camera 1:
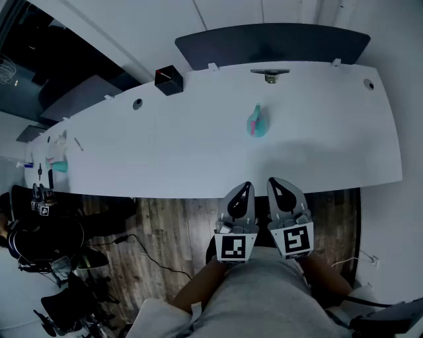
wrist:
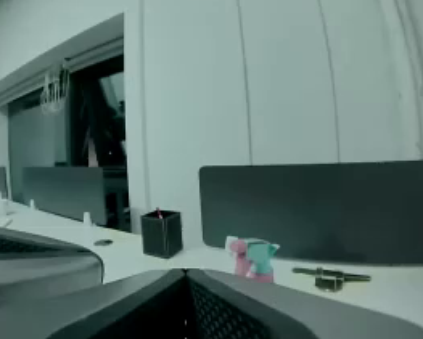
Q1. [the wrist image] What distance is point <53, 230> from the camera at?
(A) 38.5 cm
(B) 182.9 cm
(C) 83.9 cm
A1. (C)

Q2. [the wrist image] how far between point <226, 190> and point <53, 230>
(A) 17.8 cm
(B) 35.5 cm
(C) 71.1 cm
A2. (C)

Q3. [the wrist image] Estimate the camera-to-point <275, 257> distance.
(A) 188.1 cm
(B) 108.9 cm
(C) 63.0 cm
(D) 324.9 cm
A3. (C)

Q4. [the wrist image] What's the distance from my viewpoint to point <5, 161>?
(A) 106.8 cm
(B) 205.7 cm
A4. (B)

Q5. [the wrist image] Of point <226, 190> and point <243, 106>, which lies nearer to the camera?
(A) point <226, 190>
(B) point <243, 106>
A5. (A)

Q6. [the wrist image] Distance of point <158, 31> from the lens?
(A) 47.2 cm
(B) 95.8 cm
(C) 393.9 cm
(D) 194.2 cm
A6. (B)

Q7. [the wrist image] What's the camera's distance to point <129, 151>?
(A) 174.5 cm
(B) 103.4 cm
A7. (B)

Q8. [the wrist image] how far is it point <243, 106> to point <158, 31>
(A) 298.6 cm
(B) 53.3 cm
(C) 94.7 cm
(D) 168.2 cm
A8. (B)

